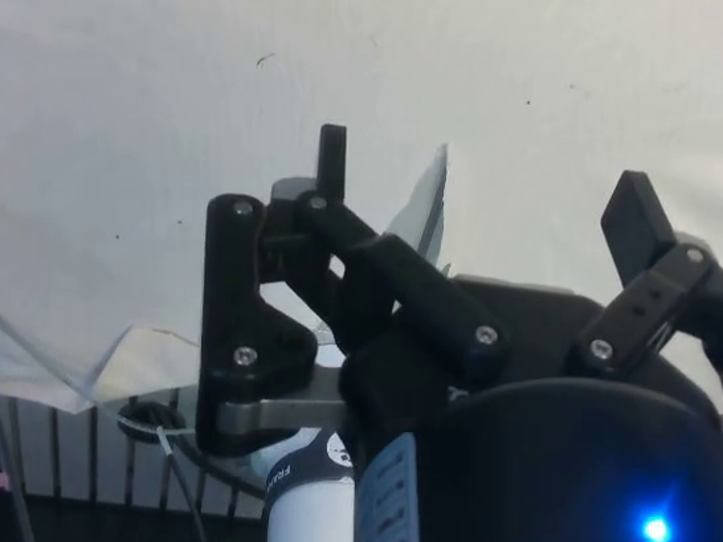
The scene depth at the bare white cloth at (478, 64) is 589 millimeters.
The additional distance from the camera to pixel (1, 502), beyond pixel (480, 190), is 286 millimeters.
In terms of distance to the camera, between pixel (481, 23) and pixel (115, 493) the larger belongs to pixel (115, 493).
